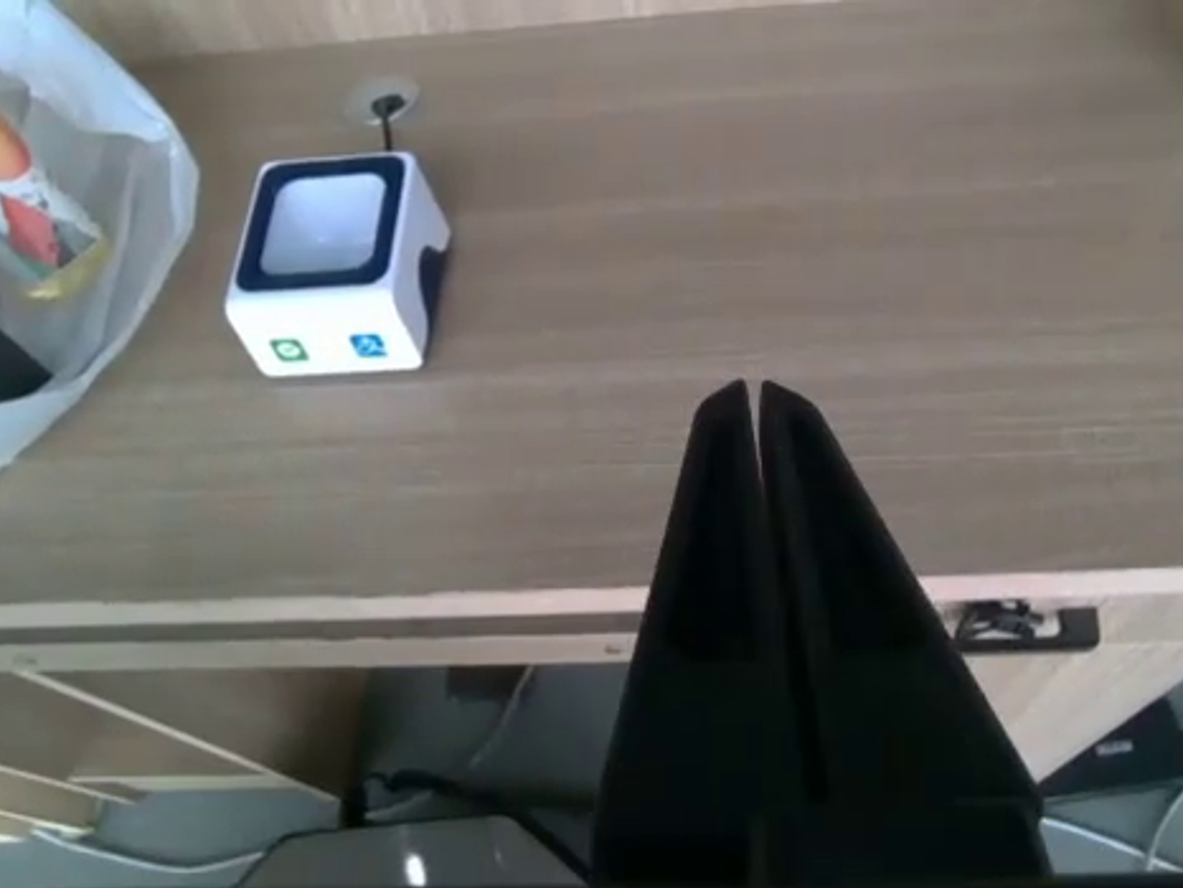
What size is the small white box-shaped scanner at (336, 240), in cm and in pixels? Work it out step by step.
Actual size ≈ 12.5 cm
Opposite edges: (333, 158), (343, 371)
Size in the image = sqrt((343 - 333)^2 + (371 - 158)^2) = 213 px
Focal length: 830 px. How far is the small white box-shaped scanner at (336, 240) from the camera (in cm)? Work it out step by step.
Depth = focal length * actual size / size in the image = 830 * 12.5 / 213 = 48.7 cm
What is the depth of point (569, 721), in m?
1.02
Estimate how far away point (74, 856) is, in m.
0.99
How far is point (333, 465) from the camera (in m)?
0.43
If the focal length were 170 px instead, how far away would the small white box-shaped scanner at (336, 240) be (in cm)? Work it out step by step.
Depth = focal length * actual size / size in the image = 170 * 12.5 / 213 = 10.0 cm
